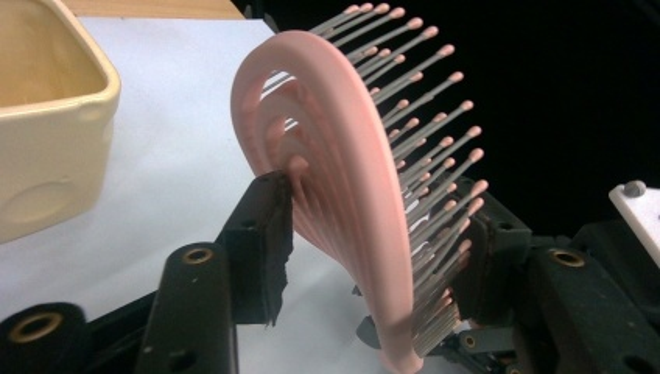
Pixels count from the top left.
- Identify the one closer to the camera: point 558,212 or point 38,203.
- point 38,203
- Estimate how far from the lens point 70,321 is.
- 5.6 cm
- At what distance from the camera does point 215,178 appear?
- 29.6 cm
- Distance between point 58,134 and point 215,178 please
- 15.0 cm
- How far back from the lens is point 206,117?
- 32.7 cm
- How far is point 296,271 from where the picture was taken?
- 29.0 cm
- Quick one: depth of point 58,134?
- 14.8 cm
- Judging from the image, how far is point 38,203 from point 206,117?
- 17.1 cm
